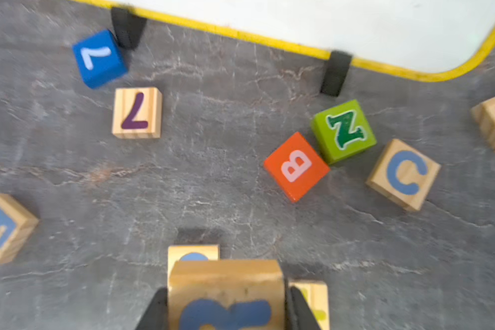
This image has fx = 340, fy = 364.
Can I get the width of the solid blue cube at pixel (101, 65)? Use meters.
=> 0.029 m
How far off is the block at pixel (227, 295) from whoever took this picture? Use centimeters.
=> 8.4 cm, roughly.
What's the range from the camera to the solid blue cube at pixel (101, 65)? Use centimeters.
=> Around 23.3 cm.
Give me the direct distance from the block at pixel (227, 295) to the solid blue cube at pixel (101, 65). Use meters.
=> ~0.187 m
